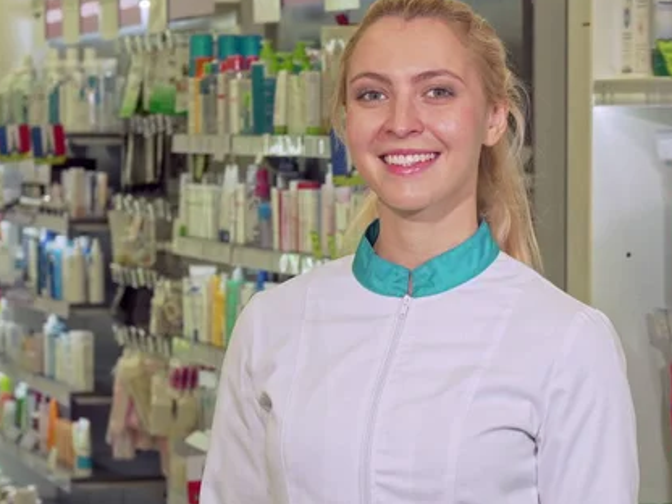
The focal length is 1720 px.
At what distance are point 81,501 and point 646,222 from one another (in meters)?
4.77

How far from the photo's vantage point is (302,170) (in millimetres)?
5934

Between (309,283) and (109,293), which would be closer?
(309,283)

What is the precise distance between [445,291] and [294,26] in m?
4.27

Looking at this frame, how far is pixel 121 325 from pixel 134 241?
1.23 feet

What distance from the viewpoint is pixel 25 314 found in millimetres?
9135

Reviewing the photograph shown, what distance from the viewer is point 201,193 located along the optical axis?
20.2 ft

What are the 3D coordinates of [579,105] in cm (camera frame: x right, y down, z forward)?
(59, -35, 414)

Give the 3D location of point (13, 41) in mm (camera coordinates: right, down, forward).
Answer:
(-1743, -1140, 9347)

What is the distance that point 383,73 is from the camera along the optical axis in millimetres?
2099

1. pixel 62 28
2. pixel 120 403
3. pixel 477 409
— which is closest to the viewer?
pixel 477 409

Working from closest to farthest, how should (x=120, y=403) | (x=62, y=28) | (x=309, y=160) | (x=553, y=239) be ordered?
(x=553, y=239), (x=309, y=160), (x=120, y=403), (x=62, y=28)

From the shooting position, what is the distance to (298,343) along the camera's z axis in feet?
7.08

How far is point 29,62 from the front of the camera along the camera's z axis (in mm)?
9007

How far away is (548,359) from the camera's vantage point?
6.51 feet

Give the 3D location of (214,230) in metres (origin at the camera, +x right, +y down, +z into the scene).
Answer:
(-0.43, -0.08, 6.06)

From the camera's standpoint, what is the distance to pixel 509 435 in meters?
1.98

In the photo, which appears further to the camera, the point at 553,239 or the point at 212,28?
the point at 212,28

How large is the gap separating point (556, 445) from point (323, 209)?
3.18 meters

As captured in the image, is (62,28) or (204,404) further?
(62,28)

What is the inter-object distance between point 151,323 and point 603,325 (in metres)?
4.97

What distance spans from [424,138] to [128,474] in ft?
19.1

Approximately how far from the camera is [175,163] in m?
7.09
